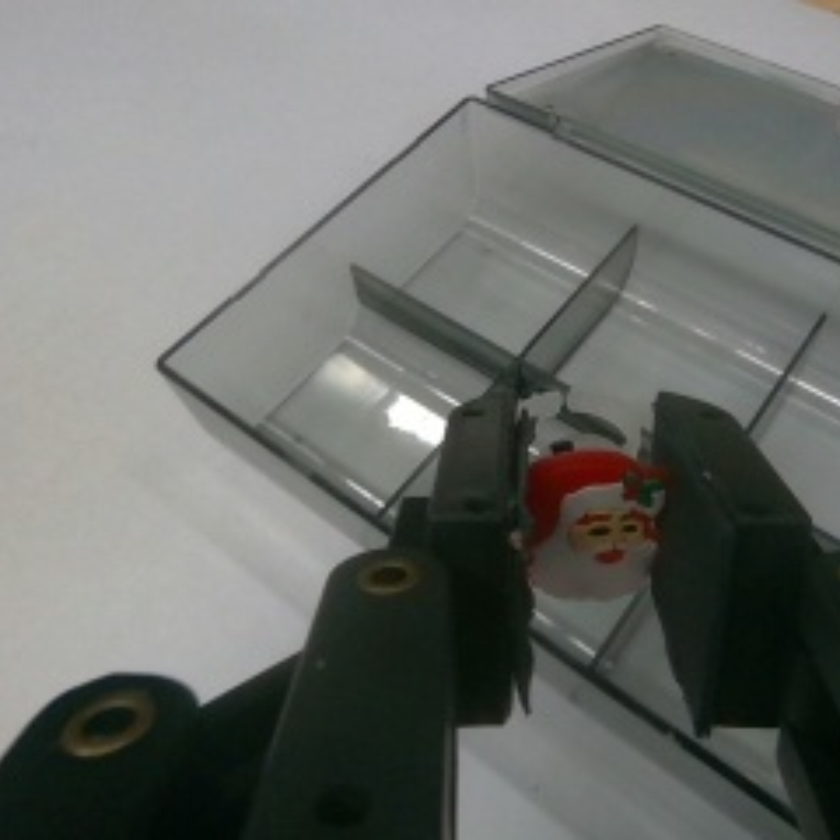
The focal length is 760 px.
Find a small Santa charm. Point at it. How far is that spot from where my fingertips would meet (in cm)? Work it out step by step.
Where the fingertips would meet: at (569, 478), depth ~ 11.2 cm
Small Santa charm: at (596, 495), depth ~ 8.8 cm
Ahead = object depth - fingertip depth = 8.8 - 11.2 = -2.4 cm
Right of the fingertips ~ 0.1 cm
Down from the fingertips ~ 0.0 cm
Distance = sqrt(ahead**2 + right**2 + down**2) = sqrt((-2.4)**2 + 0.1**2 + 0.0**2) = 2.4 cm
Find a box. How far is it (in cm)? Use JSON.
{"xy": [687, 222], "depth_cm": 21.5}
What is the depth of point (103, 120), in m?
0.30
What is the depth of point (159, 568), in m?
0.20
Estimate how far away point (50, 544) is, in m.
0.20
